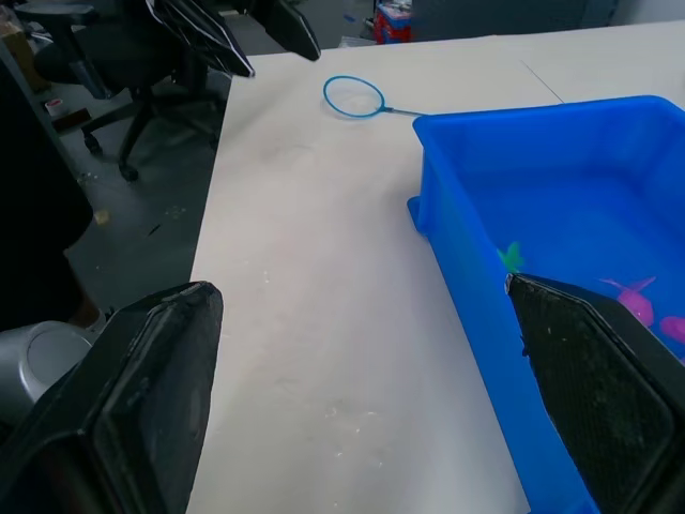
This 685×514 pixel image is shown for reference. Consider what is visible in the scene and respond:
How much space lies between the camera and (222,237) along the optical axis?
0.354 metres

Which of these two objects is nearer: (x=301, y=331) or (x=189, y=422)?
(x=189, y=422)

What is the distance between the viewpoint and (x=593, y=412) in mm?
67

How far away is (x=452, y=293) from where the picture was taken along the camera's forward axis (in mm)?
288

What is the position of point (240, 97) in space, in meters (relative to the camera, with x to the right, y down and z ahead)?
(-0.128, -0.198, 0.531)

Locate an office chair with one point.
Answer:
[118, 54]

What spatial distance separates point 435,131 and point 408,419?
19.4 cm

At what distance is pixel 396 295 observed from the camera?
0.975 feet

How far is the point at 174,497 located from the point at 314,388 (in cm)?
19.3

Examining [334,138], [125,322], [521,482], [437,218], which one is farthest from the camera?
[334,138]

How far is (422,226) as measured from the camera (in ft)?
1.061

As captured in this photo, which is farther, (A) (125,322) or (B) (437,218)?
(B) (437,218)

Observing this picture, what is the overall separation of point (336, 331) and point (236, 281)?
0.091 m

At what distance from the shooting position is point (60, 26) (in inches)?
36.42

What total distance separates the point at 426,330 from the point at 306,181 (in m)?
0.195

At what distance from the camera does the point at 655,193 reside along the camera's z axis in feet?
1.081

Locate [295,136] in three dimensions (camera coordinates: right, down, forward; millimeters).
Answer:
(-50, -129, 464)

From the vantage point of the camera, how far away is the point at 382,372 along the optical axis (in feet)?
0.847
